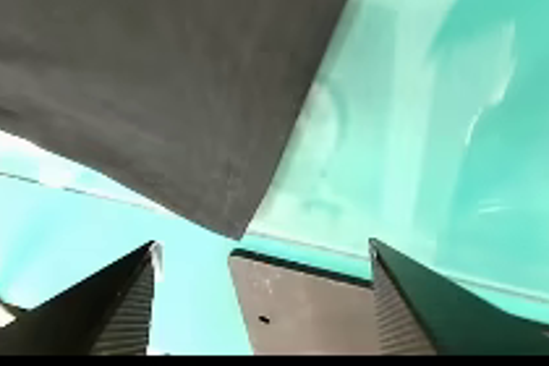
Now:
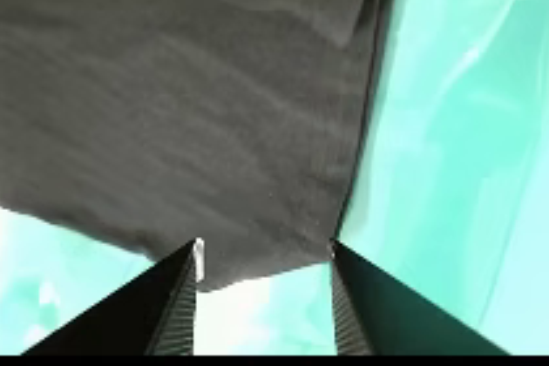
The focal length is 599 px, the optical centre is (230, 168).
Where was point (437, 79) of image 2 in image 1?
out of view
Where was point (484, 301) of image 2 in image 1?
out of view
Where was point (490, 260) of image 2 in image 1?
out of view
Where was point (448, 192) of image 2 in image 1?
out of view
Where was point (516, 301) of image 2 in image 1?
out of view
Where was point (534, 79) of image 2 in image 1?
out of view
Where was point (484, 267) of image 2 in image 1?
out of view
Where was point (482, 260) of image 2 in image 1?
out of view
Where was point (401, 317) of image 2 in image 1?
on the gripper
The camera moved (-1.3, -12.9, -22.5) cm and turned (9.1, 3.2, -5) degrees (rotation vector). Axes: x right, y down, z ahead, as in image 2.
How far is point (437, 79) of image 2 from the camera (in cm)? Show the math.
Match in image 1: out of view, so can't triangulate
Depth by eye ≈ 24.3 cm
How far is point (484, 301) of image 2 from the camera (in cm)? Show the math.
Match in image 1: out of view, so can't triangulate
Depth by eye ≈ 31.0 cm
